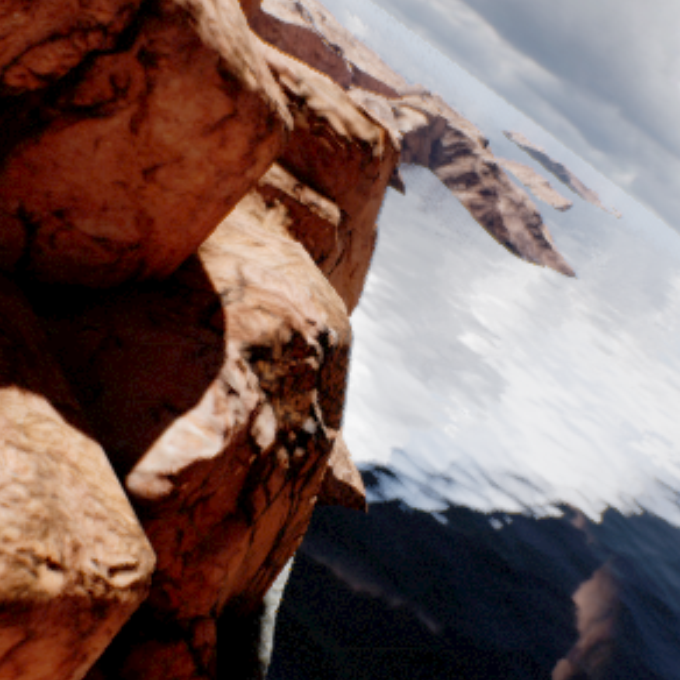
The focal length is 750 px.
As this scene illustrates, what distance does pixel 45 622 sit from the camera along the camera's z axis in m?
15.8

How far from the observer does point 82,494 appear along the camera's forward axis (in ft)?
57.1

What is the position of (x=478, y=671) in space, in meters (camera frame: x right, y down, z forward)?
(8.11, 19.52, 44.29)

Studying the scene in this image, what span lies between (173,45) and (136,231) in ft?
20.0

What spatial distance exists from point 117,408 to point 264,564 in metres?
13.3

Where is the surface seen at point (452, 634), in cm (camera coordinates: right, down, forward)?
(679, 1783, 4552)

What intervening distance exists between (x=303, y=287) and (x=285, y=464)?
7.66m

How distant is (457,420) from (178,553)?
160 ft

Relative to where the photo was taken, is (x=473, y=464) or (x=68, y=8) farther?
(x=473, y=464)

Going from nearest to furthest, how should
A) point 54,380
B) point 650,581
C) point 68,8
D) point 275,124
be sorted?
point 68,8
point 54,380
point 275,124
point 650,581

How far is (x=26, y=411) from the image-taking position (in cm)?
1705

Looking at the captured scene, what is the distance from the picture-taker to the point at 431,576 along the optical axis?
160ft

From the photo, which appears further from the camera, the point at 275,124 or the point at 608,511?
the point at 608,511

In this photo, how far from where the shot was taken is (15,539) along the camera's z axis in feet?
49.8

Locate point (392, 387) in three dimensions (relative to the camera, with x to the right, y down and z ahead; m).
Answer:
(4.59, 4.23, 66.50)

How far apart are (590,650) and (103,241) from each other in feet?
151

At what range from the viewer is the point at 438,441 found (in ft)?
210

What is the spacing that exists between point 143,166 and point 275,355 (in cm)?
824

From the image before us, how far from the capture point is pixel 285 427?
2696 centimetres

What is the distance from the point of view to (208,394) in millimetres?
23729

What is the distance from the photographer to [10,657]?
15.5 metres

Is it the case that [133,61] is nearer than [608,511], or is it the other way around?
[133,61]

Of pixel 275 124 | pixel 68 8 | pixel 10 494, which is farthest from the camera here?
pixel 275 124
